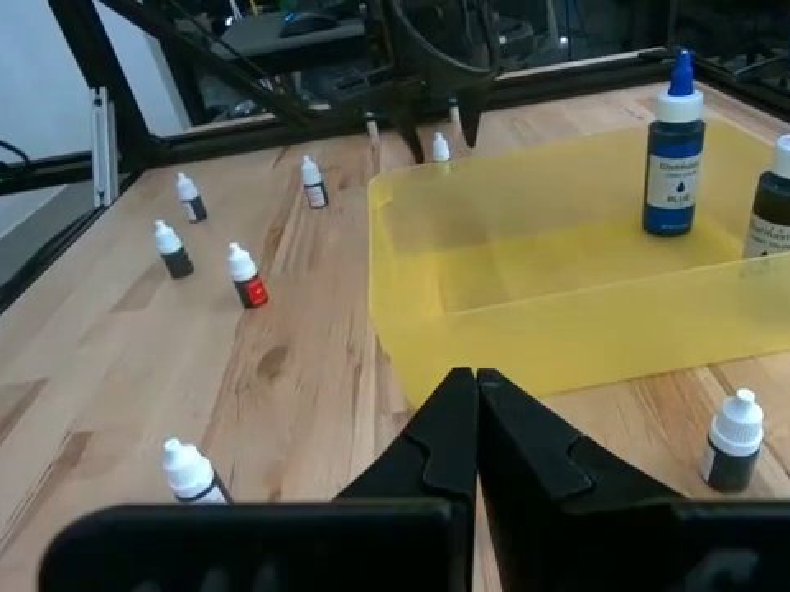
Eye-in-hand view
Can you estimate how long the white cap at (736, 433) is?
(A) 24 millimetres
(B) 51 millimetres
(A) 24 millimetres
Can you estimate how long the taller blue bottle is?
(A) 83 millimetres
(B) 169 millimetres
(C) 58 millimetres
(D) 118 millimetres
(D) 118 millimetres
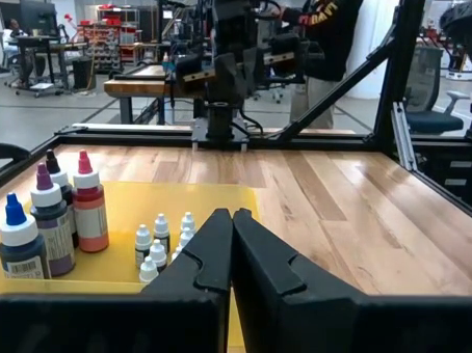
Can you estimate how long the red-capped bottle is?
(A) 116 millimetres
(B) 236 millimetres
(A) 116 millimetres
